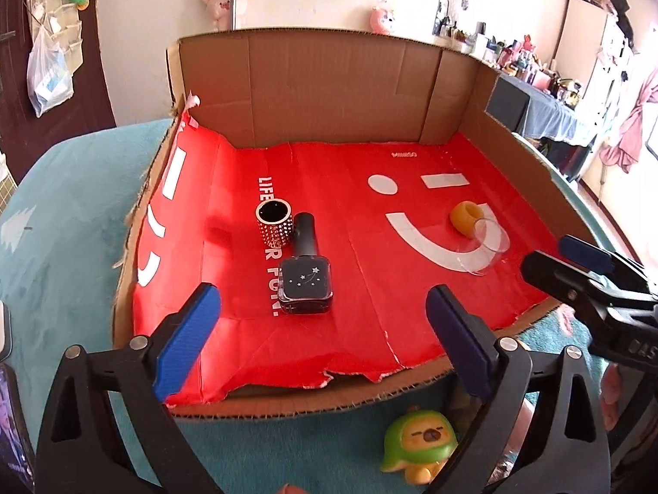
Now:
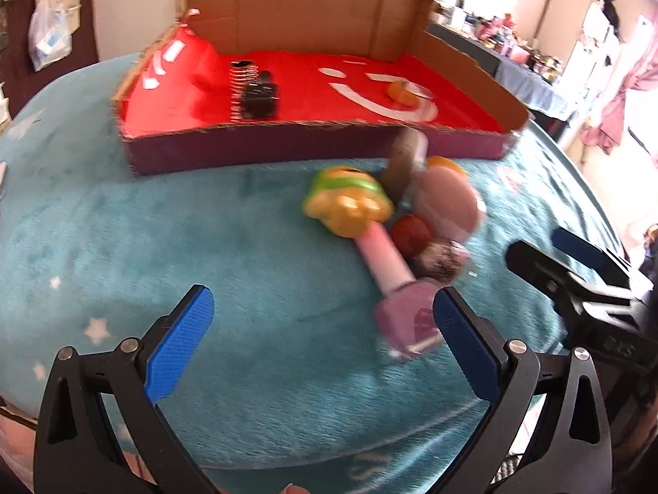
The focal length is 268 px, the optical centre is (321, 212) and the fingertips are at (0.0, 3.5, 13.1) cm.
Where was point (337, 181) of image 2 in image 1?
[414, 455]
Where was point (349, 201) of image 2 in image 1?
[425, 474]
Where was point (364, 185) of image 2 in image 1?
[441, 454]
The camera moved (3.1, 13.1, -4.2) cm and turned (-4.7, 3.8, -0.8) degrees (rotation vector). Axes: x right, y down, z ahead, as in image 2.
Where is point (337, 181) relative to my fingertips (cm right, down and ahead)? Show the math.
Same point in image 1: (414, 455)
Lens distortion: too large to triangulate
Depth ≈ 14.1 cm
Right of the camera = (x − centre x) × depth ÷ focal length = (337 − 321) × 14.1 ÷ 268 = 0.8 cm
Down from the camera = (y − centre y) × depth ÷ focal length = (181 − 212) × 14.1 ÷ 268 = -1.6 cm
From the fingertips = (right, down, depth) − fingertips = (0.8, -1.6, 14.1) − (0.0, 3.5, 13.1) = (0.8, -5.1, 1.0) cm
Between the fingers? no
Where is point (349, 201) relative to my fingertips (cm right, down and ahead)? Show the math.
Same point in image 1: (425, 474)
Lens distortion: too large to triangulate
Depth ≈ 13.3 cm
Right of the camera = (x − centre x) × depth ÷ focal length = (349 − 321) × 13.3 ÷ 268 = 1.4 cm
Down from the camera = (y − centre y) × depth ÷ focal length = (201 − 212) × 13.3 ÷ 268 = -0.5 cm
From the fingertips = (right, down, depth) − fingertips = (1.4, -0.5, 13.3) − (0.0, 3.5, 13.1) = (1.4, -4.0, 0.2) cm
Between the fingers? no
